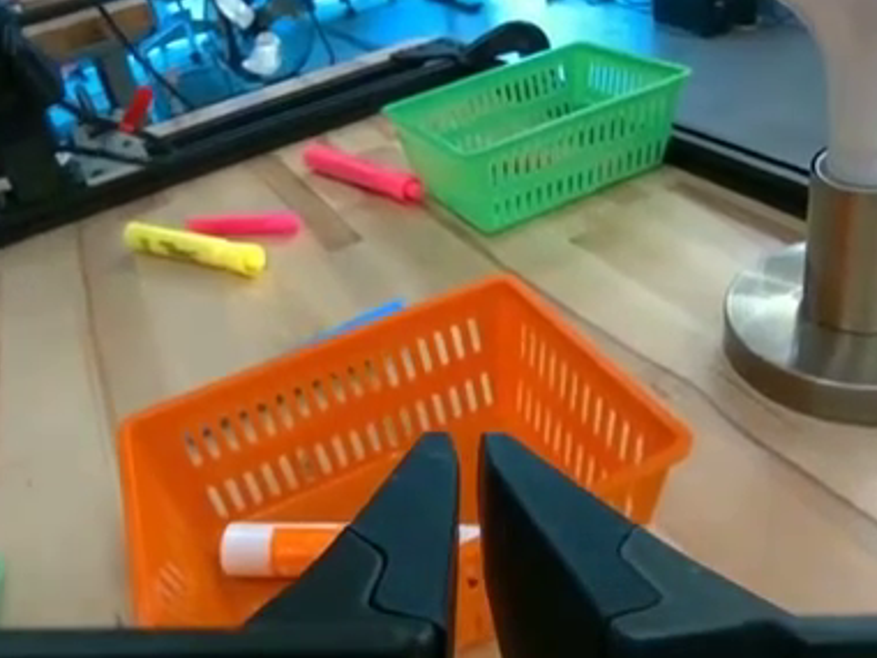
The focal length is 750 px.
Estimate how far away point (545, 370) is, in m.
0.266
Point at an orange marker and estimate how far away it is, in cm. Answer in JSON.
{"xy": [268, 548], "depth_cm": 25.1}
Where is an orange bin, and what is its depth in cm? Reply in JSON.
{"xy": [275, 449], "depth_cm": 27.7}
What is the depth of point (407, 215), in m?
0.469
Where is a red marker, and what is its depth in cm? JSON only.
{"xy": [331, 162], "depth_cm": 53.2}
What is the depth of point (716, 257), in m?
0.369
